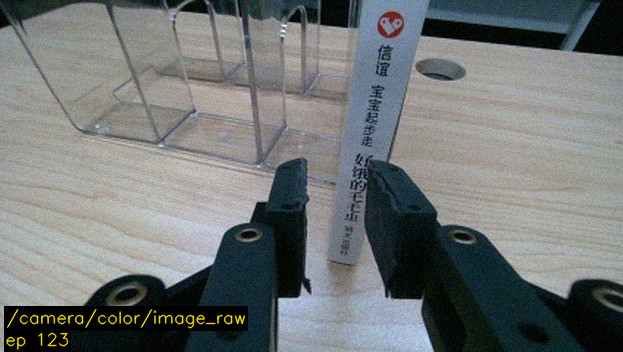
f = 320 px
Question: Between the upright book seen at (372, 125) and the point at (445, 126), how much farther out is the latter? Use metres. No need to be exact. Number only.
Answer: 0.15

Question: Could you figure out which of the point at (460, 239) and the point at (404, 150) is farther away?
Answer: point at (404, 150)

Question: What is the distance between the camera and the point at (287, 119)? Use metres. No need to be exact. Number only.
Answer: 0.26

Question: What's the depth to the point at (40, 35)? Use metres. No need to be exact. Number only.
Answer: 0.21

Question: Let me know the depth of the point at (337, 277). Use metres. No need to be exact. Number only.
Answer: 0.16

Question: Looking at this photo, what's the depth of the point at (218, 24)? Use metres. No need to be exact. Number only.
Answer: 0.28

